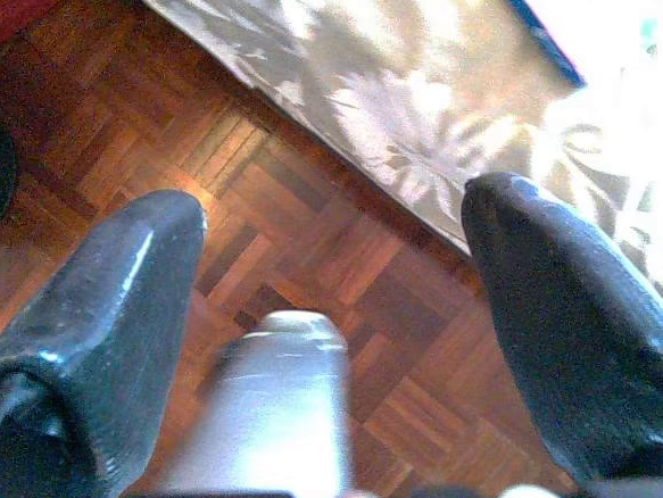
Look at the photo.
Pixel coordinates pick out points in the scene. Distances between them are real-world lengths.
Prompt: distance from point [603, 46] to point [453, 457]? A rough figure will do.
Response: The distance of point [603, 46] from point [453, 457] is about 654 mm.

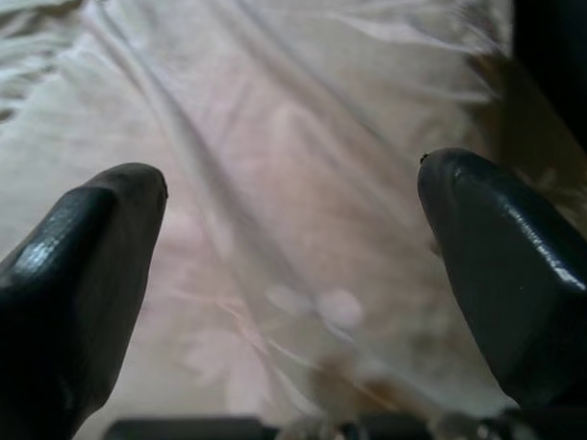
Prompt: distance from point [272, 274] to point [510, 358]? A rough figure will do.
Response: The distance of point [272, 274] from point [510, 358] is about 121 mm.

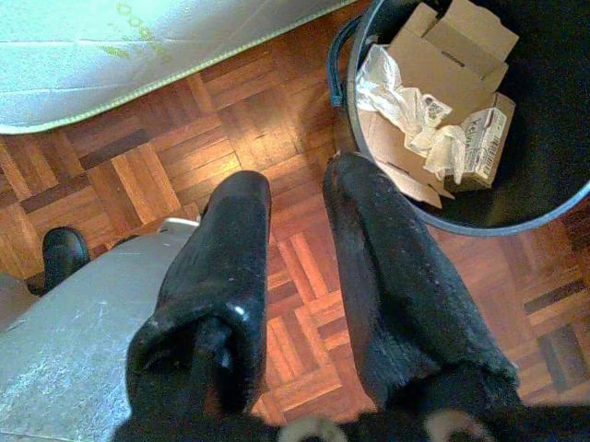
Prompt: distance from point [191, 131] to point [300, 319]? A rough figure will do.
Response: The distance of point [191, 131] from point [300, 319] is about 393 mm.

